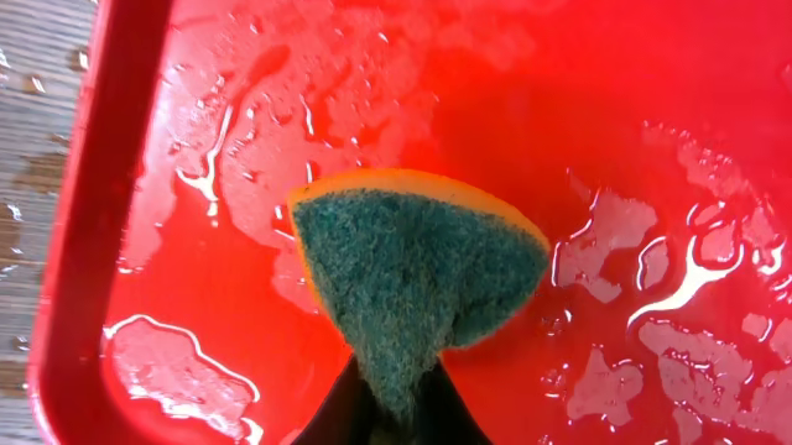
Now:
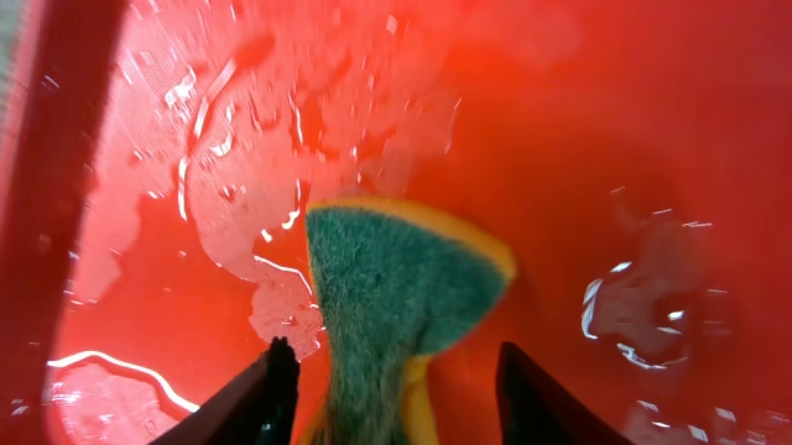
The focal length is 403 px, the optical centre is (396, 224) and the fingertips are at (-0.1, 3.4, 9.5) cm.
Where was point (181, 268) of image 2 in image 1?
[213, 238]
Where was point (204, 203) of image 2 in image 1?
[232, 183]
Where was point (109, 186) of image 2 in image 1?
[154, 172]
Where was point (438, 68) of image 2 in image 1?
[421, 72]
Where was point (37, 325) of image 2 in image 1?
[94, 290]
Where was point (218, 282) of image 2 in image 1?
[245, 248]
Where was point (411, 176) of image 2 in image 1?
[403, 158]
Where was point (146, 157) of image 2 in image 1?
[184, 148]
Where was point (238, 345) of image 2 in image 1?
[262, 304]
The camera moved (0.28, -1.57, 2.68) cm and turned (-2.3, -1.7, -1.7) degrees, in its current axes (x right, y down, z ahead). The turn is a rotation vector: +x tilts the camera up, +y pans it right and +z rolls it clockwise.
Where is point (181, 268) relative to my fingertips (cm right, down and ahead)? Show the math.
In image 1: (213, 238)
Lens distortion: small
With the camera's turn undone = (213, 238) rotated by (2.3, 1.7, 1.7) degrees = (227, 217)
Disparity in y = 217 - 268 = -51 px
Pixels from centre = 217 - 224 = -7 px
Depth = (focal length × move down - pixels from centre × move ahead) / disparity = (403 × (-1.57) - (-7) × 2.68) / (-51) = (-632.71 - (-18.76)) / (-51) = -613.95 / (-51) = 12.0 cm
Right of the camera = (x - centre x) × depth / focal length = (181 - 396) × 12.0 / 403 = -6.4 cm
Down from the camera = (y - centre y) × depth / focal length = (268 - 224) × 12.0 / 403 = 1.3 cm
Offset = (right, down, depth) - fingertips = (-6.4, 1.3, 12.0) - (-0.1, 3.4, 9.5) = (-6.3, -2.1, 2.5) cm
Would closing now pinch that exact spot? no
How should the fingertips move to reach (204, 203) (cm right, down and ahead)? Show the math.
In image 1: (232, 183)
Lens distortion: small
With the camera's turn undone = (232, 183) rotated by (2.3, 1.7, 1.7) degrees = (246, 162)
Disparity in x = 246 - 204 = 42 px
Pixels from centre = 246 - 396 = -150 px
Depth = (focal length × move right - pixels from centre × move ahead) / disparity = (403 × 0.28 - (-150) × 2.68) / 42 = (112.84 - (-402)) / 42 = 514.84 / 42 = 12.3 cm
Right of the camera = (x - centre x) × depth / focal length = (204 - 396) × 12.3 / 403 = -5.9 cm
Down from the camera = (y - centre y) × depth / focal length = (203 - 224) × 12.3 / 403 = -0.6 cm
Offset = (right, down, depth) - fingertips = (-5.9, -0.6, 12.3) - (-0.1, 3.4, 9.5) = (-5.8, -4.0, 2.8) cm
Would closing now pinch that exact spot? no
